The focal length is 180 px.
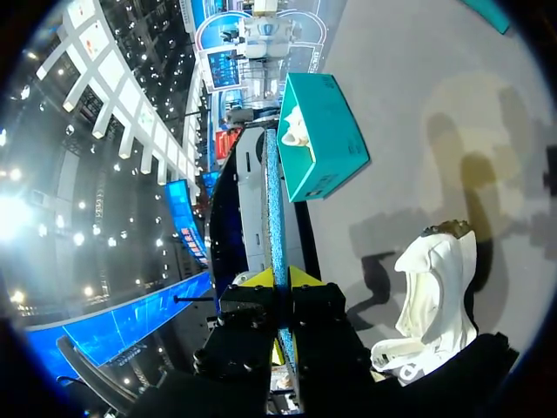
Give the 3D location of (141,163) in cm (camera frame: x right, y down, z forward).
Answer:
(-463.0, -122.5, 467.2)

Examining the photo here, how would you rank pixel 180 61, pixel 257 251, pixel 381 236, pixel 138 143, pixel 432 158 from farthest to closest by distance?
pixel 180 61, pixel 138 143, pixel 257 251, pixel 381 236, pixel 432 158

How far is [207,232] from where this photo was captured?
259.6 centimetres

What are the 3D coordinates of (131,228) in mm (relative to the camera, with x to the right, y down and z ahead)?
(-4547, 842, 4154)

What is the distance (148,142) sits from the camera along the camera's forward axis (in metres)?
4.81

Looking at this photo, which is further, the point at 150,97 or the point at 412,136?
the point at 150,97

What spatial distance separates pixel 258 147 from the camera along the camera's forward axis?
114.84 inches

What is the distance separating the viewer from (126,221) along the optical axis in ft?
13.14

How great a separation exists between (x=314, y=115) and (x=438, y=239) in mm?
361

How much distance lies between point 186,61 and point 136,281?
866.8 cm

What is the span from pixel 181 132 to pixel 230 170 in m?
5.07

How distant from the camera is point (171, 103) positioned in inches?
218.96

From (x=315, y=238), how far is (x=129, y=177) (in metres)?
5.94

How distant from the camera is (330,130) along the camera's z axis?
0.39m

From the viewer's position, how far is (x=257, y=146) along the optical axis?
2.92 meters

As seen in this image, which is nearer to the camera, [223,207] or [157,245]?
[223,207]

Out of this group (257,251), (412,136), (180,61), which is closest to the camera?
(412,136)

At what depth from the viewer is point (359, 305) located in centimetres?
51.2

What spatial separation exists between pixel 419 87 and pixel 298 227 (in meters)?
2.59

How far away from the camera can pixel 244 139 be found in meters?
2.94

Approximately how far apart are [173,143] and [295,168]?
22.419 ft

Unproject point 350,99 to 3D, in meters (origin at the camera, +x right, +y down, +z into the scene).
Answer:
(0.176, -0.263, 0.408)

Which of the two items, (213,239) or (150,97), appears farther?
(150,97)
